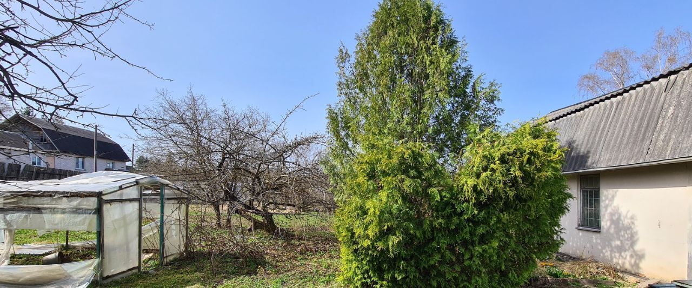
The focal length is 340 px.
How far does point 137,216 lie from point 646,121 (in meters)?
10.6

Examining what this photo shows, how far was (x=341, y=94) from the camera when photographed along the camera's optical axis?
27.3ft

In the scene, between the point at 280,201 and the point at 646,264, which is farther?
the point at 280,201

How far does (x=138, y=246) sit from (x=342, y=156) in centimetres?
468

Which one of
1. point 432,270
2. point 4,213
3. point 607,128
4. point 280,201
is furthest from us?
point 280,201

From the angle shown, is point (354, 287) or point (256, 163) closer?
point (354, 287)

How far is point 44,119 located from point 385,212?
12.6ft

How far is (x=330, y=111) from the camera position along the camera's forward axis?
27.1 feet

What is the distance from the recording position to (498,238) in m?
5.07

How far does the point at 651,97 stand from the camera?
709 cm

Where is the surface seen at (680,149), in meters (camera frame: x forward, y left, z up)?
(5.84, -5.76, -0.09)

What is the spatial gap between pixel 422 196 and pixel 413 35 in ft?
12.9

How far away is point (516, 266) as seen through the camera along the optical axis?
17.7 ft

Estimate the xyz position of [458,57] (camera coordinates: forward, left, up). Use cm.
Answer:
(716, -237, 184)

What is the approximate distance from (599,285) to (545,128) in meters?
3.22

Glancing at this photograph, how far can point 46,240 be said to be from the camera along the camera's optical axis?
33.5 ft

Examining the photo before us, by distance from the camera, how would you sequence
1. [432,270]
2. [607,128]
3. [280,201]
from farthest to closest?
[280,201]
[607,128]
[432,270]

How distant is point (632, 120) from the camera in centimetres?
719

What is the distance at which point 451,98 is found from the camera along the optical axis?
718 cm

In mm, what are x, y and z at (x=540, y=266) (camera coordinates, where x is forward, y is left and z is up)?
(7188, -4132, -2602)

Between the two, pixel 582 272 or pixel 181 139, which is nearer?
pixel 582 272

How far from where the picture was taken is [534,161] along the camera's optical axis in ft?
16.4

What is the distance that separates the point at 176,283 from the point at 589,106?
10415mm
